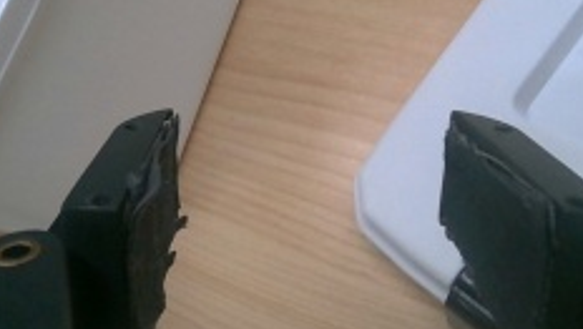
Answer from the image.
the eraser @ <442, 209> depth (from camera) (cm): can't see any eraser
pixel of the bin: <96, 33>
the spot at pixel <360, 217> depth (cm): 20.8
